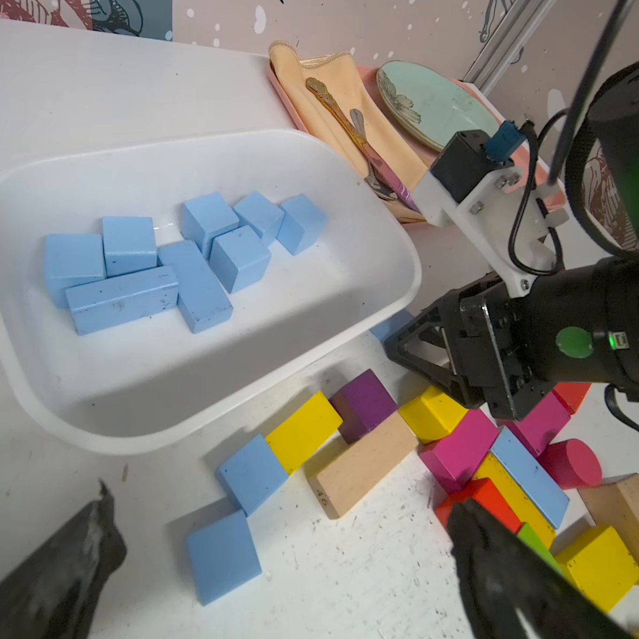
**Question:** Which side of the pink block @ (x=454, y=456) needs a block so the yellow block @ (x=305, y=431) can't slide sideways into it, right or left, from the camera's view?
**Answer:** Left

**Question:** To guard the yellow block @ (x=305, y=431) against a sideways collision with the plain wooden block @ (x=621, y=504), on which side of the yellow block @ (x=305, y=431) should a bumper go, left or right?
**Answer:** Right

**Question:** Which horizontal direction in the camera image points from the pink block @ (x=454, y=456) toward the plain wooden block @ (x=621, y=504): left or right?
**Answer:** Right

